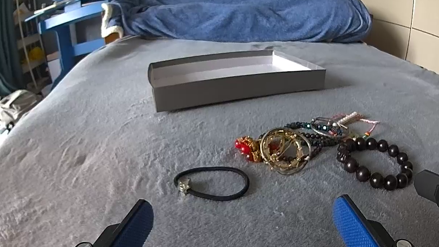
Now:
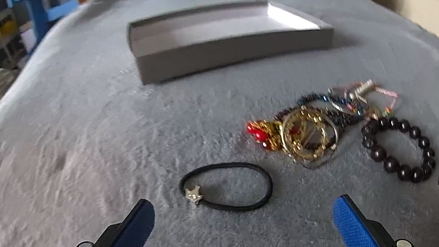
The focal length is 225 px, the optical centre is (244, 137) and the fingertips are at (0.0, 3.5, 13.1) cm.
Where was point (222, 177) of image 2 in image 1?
[209, 176]
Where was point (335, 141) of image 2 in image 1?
[309, 154]
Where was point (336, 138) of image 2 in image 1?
[310, 152]
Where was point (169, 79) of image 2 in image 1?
[179, 109]
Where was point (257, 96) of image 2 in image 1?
[249, 124]
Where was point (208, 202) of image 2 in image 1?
[194, 191]
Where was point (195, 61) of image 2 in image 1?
[202, 95]
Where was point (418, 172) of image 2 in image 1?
[392, 181]
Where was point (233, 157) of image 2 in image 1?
[221, 164]
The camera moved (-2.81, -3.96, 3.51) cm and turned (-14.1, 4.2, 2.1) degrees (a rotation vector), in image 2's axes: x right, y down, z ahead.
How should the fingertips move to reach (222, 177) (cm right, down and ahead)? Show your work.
In image 1: (209, 176)
Lens distortion: small
With the camera's turn undone = (209, 176) rotated by (14.1, -4.2, -2.1) degrees = (193, 122)
Disparity in y = 122 - 177 = -55 px
Pixels from centre = 122 - 137 = -15 px
Depth = (focal length * move down - pixels from centre * move ahead) / disparity = (225 * (-3.96) - (-15) * 3.51) / (-55) = (-891 - (-52.65)) / (-55) = -838.35 / (-55) = 15.2 cm
Right of the camera = (x - centre x) * depth / focal length = (222 - 244) * 15.2 / 225 = -1.5 cm
Down from the camera = (y - centre y) * depth / focal length = (177 - 137) * 15.2 / 225 = 2.7 cm
Offset = (right, down, depth) - fingertips = (-1.5, 2.7, 15.2) - (0.0, 3.5, 13.1) = (-1.5, -0.8, 2.1) cm
Between the fingers? no
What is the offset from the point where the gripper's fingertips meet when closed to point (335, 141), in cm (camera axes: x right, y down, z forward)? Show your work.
In image 1: (309, 154)
Lens distortion: small
With the camera's turn undone = (309, 154) rotated by (14.1, -4.2, -2.1) degrees = (292, 96)
Disparity in y = 96 - 141 = -45 px
Pixels from centre = 96 - 137 = -41 px
Depth = (focal length * move down - pixels from centre * move ahead) / disparity = (225 * (-3.96) - (-41) * 3.51) / (-45) = (-891 - (-143.91)) / (-45) = -747.09 / (-45) = 16.6 cm
Right of the camera ~ 7.2 cm
Down from the camera ~ 0.3 cm
Offset = (right, down, depth) - fingertips = (7.2, 0.3, 16.6) - (0.0, 3.5, 13.1) = (7.2, -3.2, 3.5) cm
Between the fingers? no
